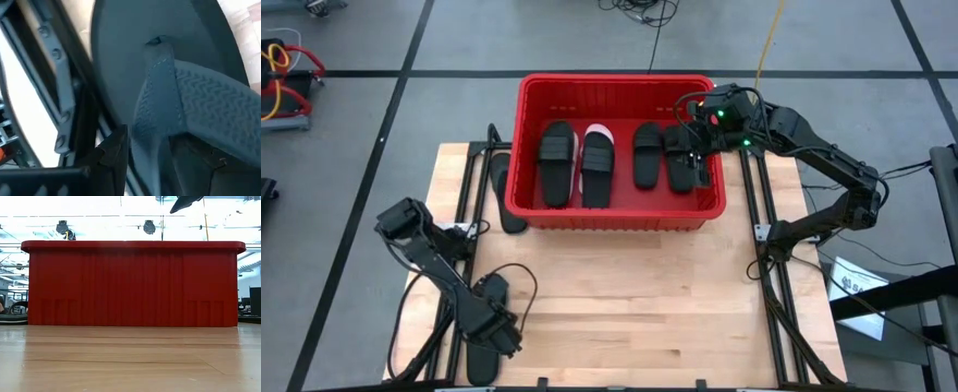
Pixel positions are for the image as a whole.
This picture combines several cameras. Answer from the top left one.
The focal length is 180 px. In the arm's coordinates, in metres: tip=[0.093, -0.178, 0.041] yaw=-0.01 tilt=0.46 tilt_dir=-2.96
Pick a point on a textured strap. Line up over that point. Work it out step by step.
Textured strap: pixel (212, 109)
Going straight down, the gripper lands at: (148, 130)
Offset right in the picture ≈ 0.033 m
Offset up in the picture ≈ 0.022 m
Picture right, in the arm's axes = (cos(yaw), sin(yaw)) = (cos(-0.01), sin(-0.01)) = (1.000, -0.010)
Picture up, in the arm's axes = (-sin(yaw), cos(yaw)) = (0.010, 1.000)
Move = offset right · picture right + offset up · picture up = 0.033 · (1.000, -0.010) + 0.022 · (0.010, 1.000) = (0.033, 0.022) m
Goal = tip + move = (0.093, -0.178) + (0.033, 0.022) = (0.126, -0.156) m
Distance to move = √(0.033² + 0.022²) = 0.040 m
Lined up to begin with (within 0.02 m)? 0.040 ≥ 0.02, so no
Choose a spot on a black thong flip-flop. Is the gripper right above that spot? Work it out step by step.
Black thong flip-flop: pixel (175, 65)
Going straight down, the gripper lands at: (148, 130)
Offset right in the picture ≈ 0.012 m
Offset up in the picture ≈ 0.041 m
Picture right, in the arm's axes = (cos(yaw), sin(yaw)) = (cos(-0.01), sin(-0.01)) = (1.000, -0.010)
Picture up, in the arm's axes = (-sin(yaw), cos(yaw)) = (0.010, 1.000)
Move = offset right · picture right + offset up · picture up = 0.012 · (1.000, -0.010) + 0.041 · (0.010, 1.000) = (0.012, 0.041) m
Goal = tip + move = (0.093, -0.178) + (0.012, 0.041) = (0.105, -0.137) m
Distance to move = √(0.012² + 0.041²) = 0.043 m
Lined up (within 0.02 m)? 0.043 ≥ 0.02, so no
